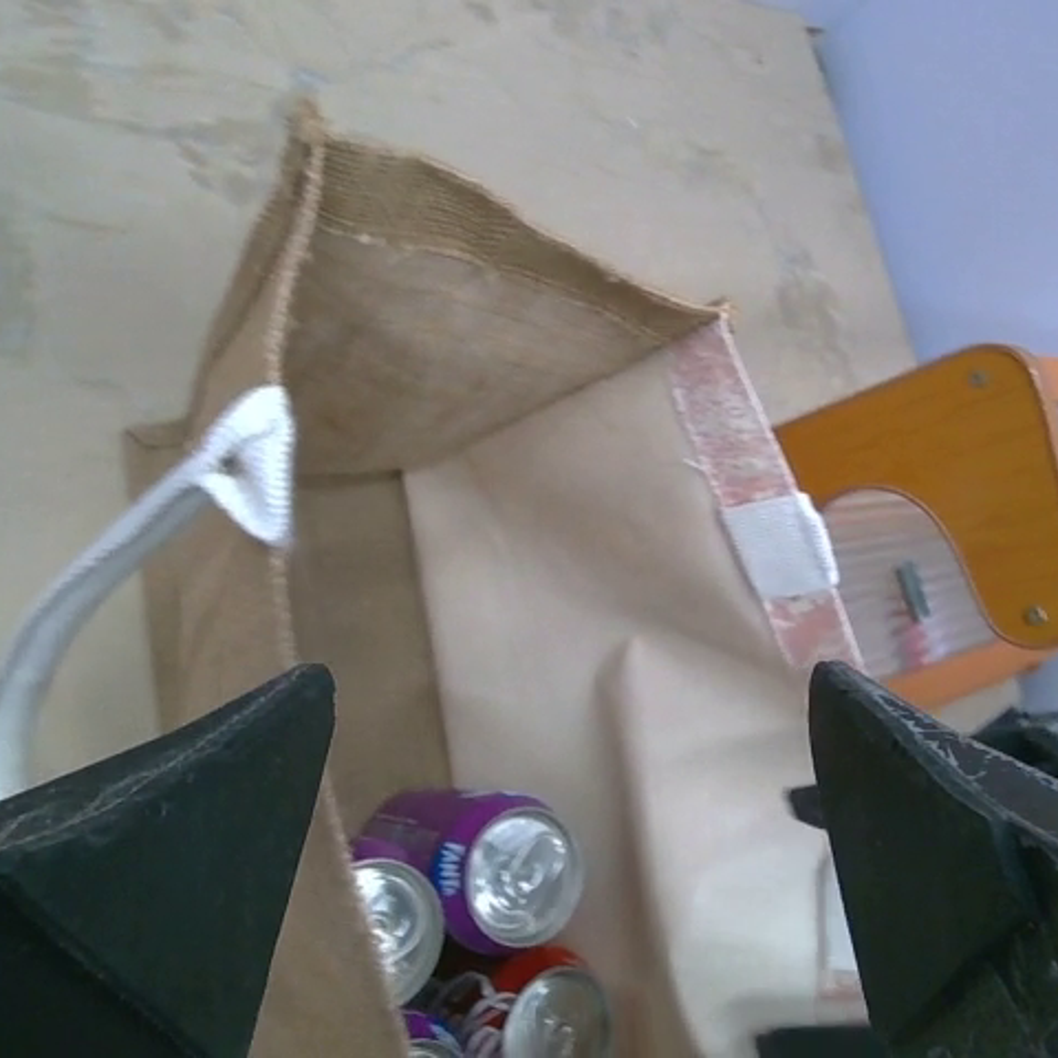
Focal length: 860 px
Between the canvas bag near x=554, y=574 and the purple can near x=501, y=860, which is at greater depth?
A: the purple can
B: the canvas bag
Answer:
B: the canvas bag
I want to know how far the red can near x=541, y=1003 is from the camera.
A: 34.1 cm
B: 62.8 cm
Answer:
A: 34.1 cm
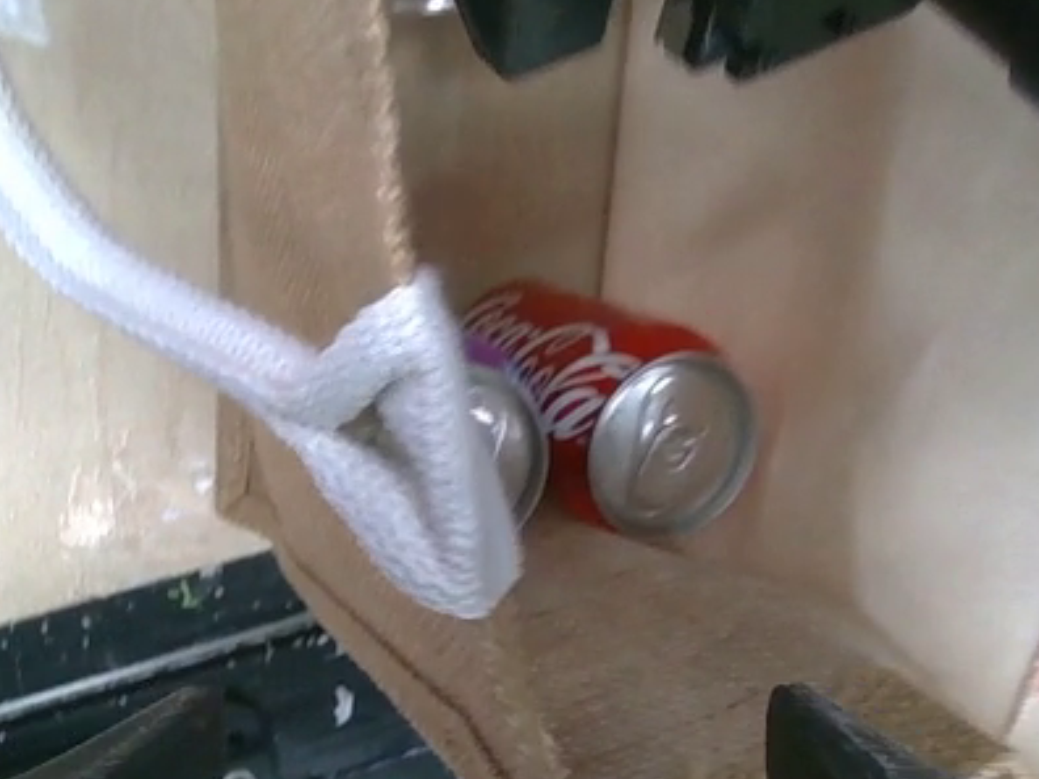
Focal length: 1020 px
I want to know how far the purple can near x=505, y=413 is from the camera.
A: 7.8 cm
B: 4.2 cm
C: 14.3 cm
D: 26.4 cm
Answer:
D: 26.4 cm
